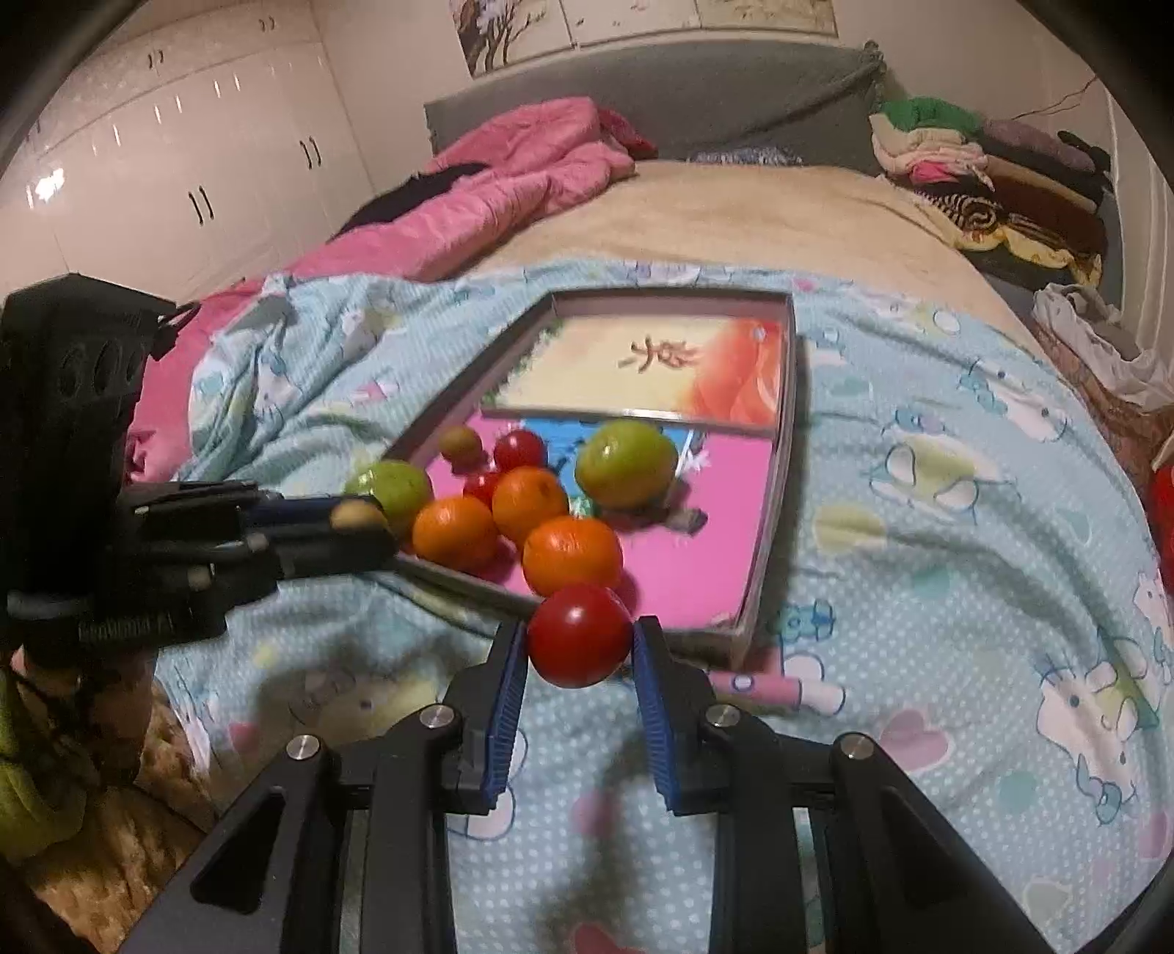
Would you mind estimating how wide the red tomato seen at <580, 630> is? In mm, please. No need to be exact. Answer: 28
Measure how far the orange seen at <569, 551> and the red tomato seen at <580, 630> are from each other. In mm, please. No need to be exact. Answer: 61
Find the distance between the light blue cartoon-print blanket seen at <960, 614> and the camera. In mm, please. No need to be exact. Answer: 145
